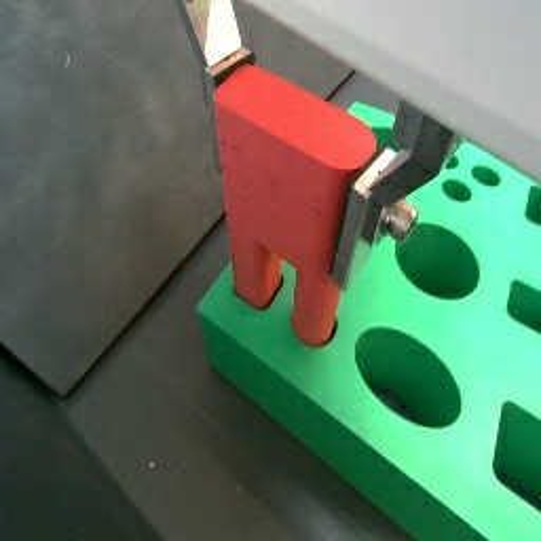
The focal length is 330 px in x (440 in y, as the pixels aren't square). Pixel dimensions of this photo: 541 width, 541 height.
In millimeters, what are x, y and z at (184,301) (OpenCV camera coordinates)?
(-65, 17, 271)

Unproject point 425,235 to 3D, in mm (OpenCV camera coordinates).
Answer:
(119, -21, 242)

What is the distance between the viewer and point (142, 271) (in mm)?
262

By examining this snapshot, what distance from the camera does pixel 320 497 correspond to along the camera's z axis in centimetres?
19.3

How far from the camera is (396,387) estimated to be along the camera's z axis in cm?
21.8

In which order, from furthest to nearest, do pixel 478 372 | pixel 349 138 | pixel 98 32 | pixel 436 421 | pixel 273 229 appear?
1. pixel 98 32
2. pixel 436 421
3. pixel 478 372
4. pixel 273 229
5. pixel 349 138

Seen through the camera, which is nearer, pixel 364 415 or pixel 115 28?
pixel 364 415

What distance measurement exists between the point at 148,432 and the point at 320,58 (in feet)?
1.301

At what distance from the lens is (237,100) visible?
0.129m

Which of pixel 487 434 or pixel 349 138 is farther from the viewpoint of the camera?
pixel 487 434

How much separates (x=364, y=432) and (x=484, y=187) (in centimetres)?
18.9

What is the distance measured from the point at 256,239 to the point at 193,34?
7.1cm

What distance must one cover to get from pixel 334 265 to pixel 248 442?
11.7cm

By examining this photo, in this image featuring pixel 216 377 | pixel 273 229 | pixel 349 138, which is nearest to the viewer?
pixel 349 138

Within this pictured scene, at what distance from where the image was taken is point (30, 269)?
0.217m

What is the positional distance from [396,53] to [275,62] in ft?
1.132

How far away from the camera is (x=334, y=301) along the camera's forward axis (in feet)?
0.544

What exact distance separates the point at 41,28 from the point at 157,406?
21.6 centimetres

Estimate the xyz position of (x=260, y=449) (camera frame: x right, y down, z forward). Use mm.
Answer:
(-2, 84, 208)

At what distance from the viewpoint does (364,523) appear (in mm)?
185

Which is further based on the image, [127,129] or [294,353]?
[127,129]

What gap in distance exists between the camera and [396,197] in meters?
0.106

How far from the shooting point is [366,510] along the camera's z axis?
0.618 feet
